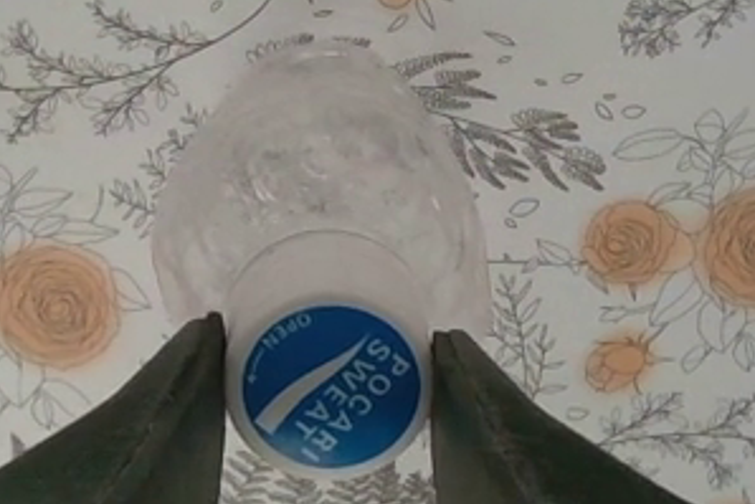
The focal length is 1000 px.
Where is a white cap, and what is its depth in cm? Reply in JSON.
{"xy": [325, 307], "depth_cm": 13.5}
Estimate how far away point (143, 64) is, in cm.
28.5
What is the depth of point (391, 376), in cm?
13.5
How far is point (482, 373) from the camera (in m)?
0.12
